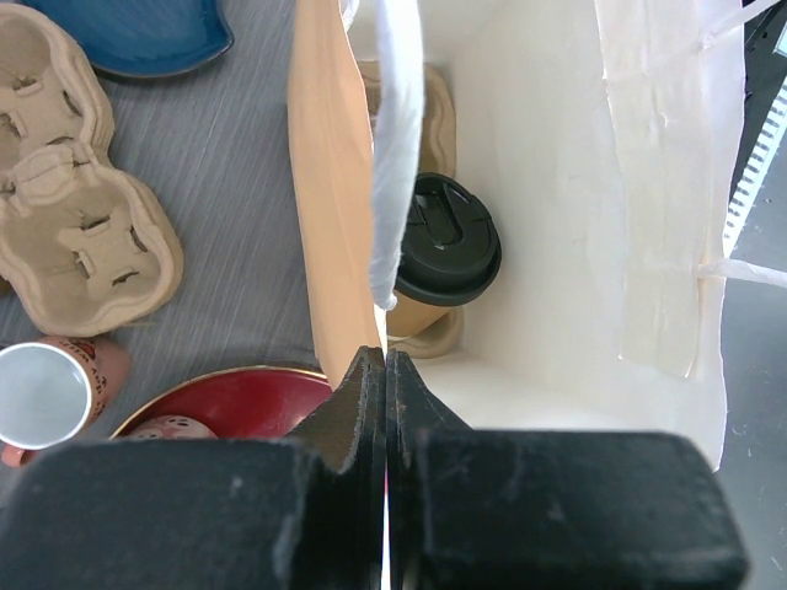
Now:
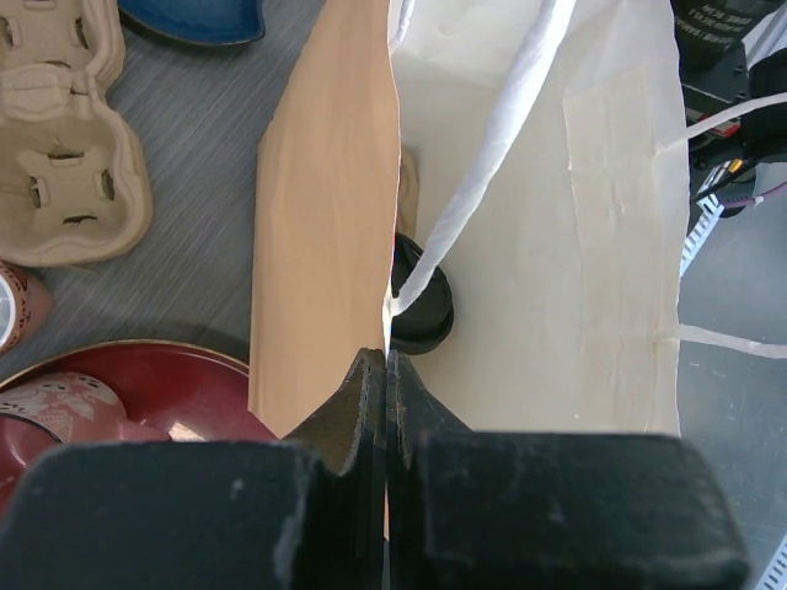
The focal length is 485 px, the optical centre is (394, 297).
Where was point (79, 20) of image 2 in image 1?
[65, 92]
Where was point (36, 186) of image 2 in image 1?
[79, 259]
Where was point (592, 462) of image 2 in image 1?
on the gripper
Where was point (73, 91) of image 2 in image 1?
[76, 163]
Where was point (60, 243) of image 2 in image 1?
[110, 308]
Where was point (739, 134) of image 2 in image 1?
out of view
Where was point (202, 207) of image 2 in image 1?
[230, 231]
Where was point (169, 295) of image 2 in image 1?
[226, 324]
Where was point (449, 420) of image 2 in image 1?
on the gripper
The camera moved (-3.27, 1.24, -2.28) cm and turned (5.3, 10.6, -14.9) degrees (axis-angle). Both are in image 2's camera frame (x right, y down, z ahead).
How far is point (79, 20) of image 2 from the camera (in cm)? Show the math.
Match in image 1: (65, 92)
Lens distortion: small
With the camera's turn undone = (65, 92) rotated by (-5.3, -10.6, 14.9) degrees = (4, 21)
Disparity in x = 4 - 79 = -75 px
Pixels from centre = 4 - 394 = -390 px
Depth = (focal length × move right - pixels from centre × move ahead) / disparity = (485 × (-3.27) - (-390) × (-2.28)) / (-75) = (-1585.95 - 889.2) / (-75) = -2475.15 / (-75) = 33.0 cm
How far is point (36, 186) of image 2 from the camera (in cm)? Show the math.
Match in image 1: (79, 259)
Lens distortion: small
With the camera's turn undone = (79, 259) rotated by (-5.3, -10.6, 14.9) degrees = (-43, 198)
Disparity in x = -43 - 36 = -79 px
Pixels from centre = -43 - 394 = -437 px
Depth = (focal length × move right - pixels from centre × move ahead) / disparity = (485 × (-3.27) - (-437) × (-2.28)) / (-79) = (-1585.95 - 996.36) / (-79) = -2582.31 / (-79) = 32.7 cm
